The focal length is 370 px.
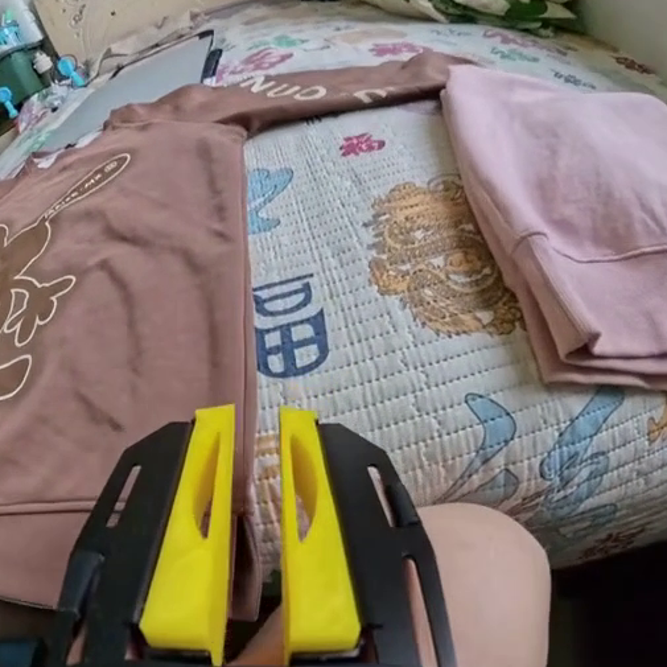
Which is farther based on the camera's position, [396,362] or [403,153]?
[403,153]

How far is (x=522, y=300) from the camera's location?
0.29m

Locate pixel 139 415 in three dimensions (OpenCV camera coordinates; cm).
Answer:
(-14.7, 5.8, 25.0)

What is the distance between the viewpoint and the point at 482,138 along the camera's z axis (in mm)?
376

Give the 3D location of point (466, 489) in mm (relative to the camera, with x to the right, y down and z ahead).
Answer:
(100, 105, 245)

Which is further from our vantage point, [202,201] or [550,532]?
[202,201]

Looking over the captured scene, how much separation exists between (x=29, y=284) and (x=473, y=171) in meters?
0.53

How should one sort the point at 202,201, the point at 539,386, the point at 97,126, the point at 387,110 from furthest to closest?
the point at 97,126 > the point at 387,110 > the point at 202,201 > the point at 539,386

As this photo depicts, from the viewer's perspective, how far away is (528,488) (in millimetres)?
243

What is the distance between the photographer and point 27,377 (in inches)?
11.33

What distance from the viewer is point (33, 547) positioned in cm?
18.5

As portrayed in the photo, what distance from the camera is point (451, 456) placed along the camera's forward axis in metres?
0.24

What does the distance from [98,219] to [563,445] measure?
560 millimetres

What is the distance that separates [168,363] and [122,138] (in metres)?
0.58

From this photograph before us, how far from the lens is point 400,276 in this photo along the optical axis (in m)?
0.32

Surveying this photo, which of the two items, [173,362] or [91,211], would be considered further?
[91,211]

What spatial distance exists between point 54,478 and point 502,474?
0.34m

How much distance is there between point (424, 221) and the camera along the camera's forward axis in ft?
1.18

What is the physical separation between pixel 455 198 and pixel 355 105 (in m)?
0.26

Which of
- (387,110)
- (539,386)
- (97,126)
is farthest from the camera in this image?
(97,126)

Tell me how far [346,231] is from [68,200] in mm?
468

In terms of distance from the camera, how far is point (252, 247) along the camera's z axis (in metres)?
0.37

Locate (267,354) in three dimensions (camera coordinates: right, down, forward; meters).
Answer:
(-0.052, 0.016, 0.290)
